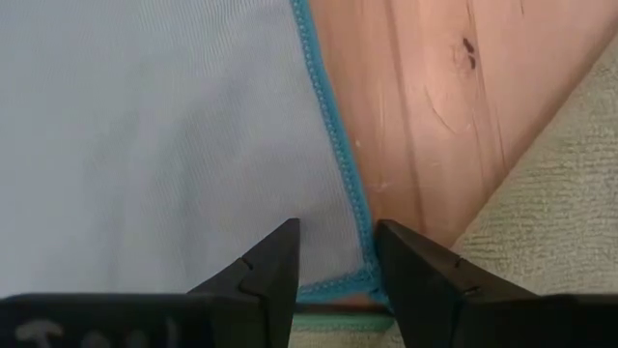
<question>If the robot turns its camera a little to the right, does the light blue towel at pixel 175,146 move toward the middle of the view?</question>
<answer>no</answer>
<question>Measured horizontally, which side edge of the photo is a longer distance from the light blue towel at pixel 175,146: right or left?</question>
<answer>right</answer>
